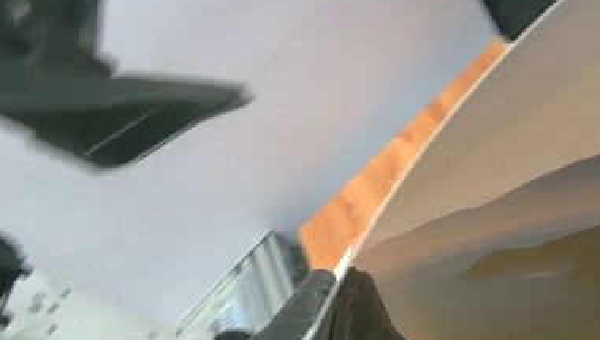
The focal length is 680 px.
1. Range to pixel x=122, y=15? Round it.
80 cm.
2. From where this photo was taken, how far away is pixel x=352, y=337? Round it.
10 cm.
3. Less than 200 cm between the lens and pixel x=475, y=41?
Yes.
4. Could you work out the distance between pixel x=217, y=283 and pixel x=475, y=41? Round it.
51 cm.
5. Which of pixel x=304, y=49 and pixel x=217, y=283 is at the greater distance from the camera?
Pixel x=217, y=283.
